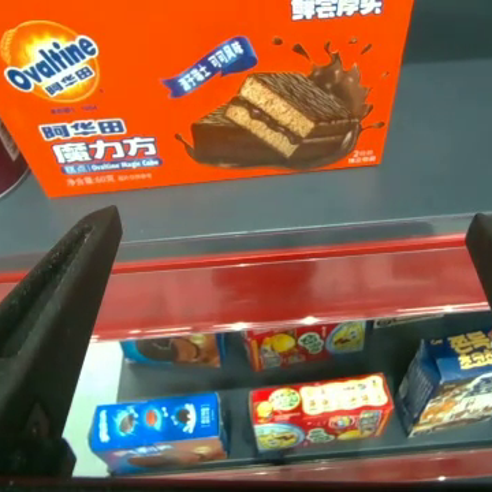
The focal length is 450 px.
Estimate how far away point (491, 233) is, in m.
0.114
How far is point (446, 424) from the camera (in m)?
0.494
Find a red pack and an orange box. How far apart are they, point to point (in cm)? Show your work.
Red pack: at (320, 412), depth ≈ 45.2 cm
Orange box: at (196, 90), depth ≈ 18.3 cm
Gap in the image plane ≈ 24.5 cm
Depth gap = 45.2 − 18.3 = 26.9 cm
Total distance = √(gap in the image plane² + depth gap²) = √(24.5² + 26.9²) = 36.4 cm
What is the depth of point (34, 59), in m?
0.168
